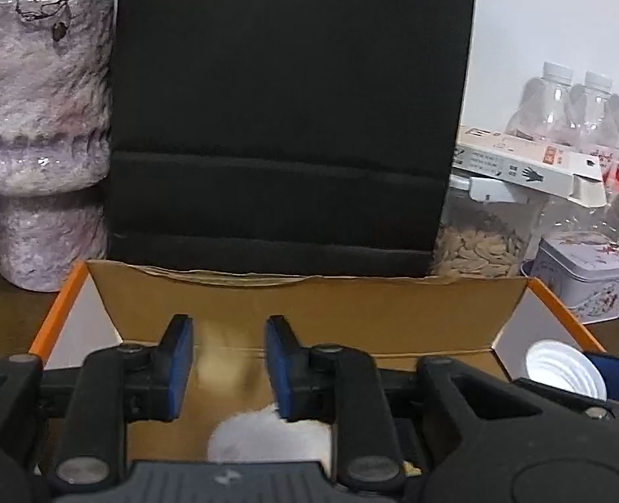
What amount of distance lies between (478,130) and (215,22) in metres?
0.269

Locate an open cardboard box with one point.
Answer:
(298, 311)

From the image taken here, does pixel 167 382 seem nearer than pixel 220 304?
Yes

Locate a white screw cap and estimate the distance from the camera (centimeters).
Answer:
(563, 370), 18.3 centimeters

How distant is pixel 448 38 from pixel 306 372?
29.5 centimetres

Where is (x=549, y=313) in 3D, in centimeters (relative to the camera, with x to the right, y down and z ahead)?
(17.9, 4.8, 33.3)

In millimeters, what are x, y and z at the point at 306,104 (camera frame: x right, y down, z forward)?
(0, -103, 339)

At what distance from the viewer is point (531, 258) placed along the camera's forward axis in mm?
489

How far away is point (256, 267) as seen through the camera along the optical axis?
0.389 m

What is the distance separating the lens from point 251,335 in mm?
345

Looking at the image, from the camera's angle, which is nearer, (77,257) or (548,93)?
(77,257)

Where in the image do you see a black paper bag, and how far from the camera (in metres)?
(292, 82), 0.331 metres

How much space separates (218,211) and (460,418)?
0.309 metres

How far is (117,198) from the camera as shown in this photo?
350 mm

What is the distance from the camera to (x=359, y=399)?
8.6 cm

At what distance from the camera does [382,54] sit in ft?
1.071

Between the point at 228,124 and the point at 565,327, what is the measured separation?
281 mm

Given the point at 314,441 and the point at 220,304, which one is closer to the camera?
the point at 314,441

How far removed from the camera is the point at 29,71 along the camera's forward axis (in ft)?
0.930

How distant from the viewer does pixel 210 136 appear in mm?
341

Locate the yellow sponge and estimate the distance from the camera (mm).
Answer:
[223, 354], 346 mm
